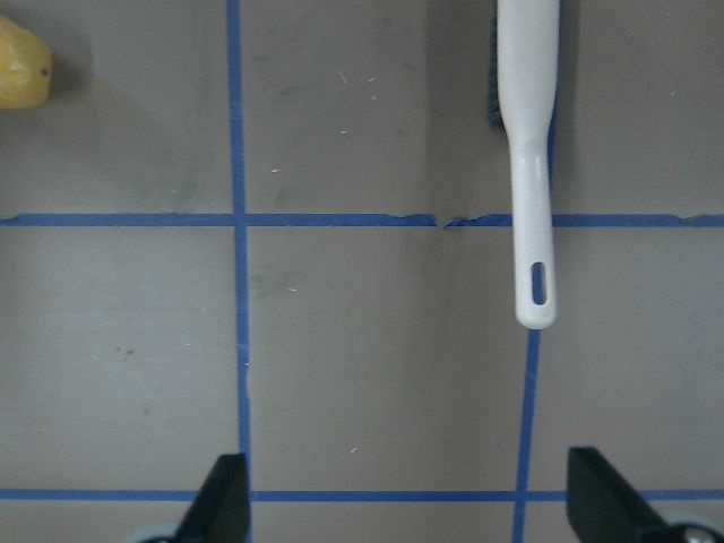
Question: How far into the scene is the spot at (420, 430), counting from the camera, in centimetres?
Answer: 44.3 cm

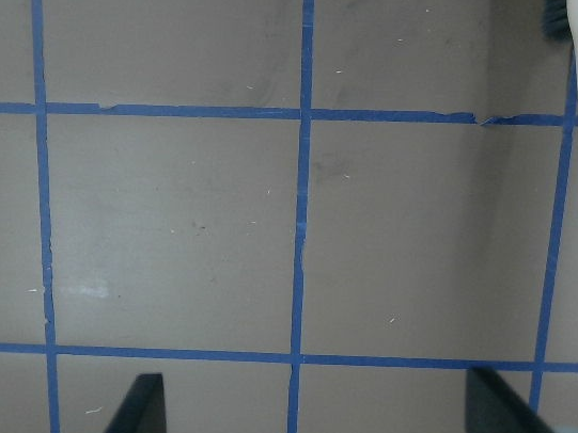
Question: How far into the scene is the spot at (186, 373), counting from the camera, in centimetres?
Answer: 49.8 cm

